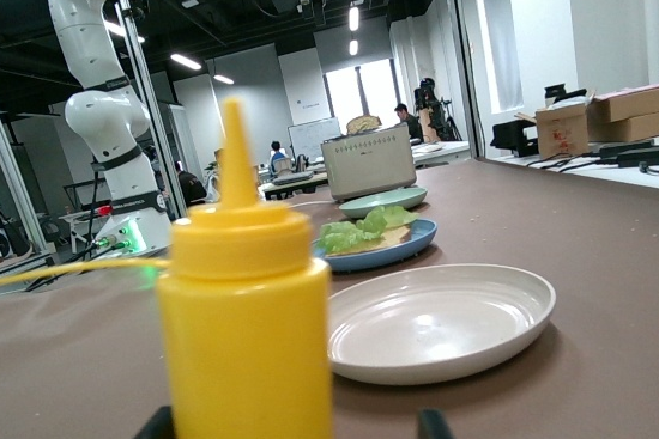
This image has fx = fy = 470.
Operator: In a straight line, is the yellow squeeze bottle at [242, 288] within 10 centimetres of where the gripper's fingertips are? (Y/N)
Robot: Y.
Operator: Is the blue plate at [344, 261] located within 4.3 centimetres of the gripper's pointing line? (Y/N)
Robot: Y.
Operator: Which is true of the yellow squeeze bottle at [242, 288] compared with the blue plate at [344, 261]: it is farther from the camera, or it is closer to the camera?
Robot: Closer.
